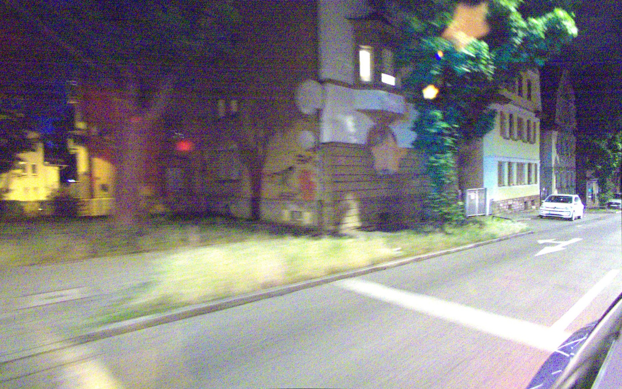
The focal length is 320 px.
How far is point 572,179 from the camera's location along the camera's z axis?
3232cm

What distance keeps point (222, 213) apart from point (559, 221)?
57.4ft

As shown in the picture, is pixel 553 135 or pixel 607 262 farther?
pixel 553 135

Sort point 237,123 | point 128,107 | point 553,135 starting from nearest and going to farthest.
1. point 128,107
2. point 237,123
3. point 553,135

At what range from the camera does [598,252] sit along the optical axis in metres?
8.05

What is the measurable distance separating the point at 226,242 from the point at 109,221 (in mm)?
2978

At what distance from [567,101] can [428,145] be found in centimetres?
2959

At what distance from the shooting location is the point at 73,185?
20914 mm

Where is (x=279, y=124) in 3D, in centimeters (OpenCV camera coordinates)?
(-111, -256, 1286)

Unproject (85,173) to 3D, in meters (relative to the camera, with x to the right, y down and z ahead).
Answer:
(-12.80, -0.95, 18.55)

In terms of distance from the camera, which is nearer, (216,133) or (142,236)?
(142,236)

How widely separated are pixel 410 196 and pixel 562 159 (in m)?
24.8

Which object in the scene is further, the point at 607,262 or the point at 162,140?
the point at 162,140

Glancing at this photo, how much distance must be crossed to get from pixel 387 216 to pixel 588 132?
1036 inches

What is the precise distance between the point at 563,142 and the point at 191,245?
35083mm

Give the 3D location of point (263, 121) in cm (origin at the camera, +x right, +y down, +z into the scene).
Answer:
(-183, -286, 1370)

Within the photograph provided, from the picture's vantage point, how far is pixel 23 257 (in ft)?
20.2

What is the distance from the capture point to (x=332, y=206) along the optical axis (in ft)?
34.9

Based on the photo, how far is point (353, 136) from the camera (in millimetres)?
11386

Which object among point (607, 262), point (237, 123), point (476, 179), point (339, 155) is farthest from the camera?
point (476, 179)

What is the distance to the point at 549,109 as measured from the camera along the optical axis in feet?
93.4

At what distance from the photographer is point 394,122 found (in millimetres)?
12949

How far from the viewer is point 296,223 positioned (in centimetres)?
1211
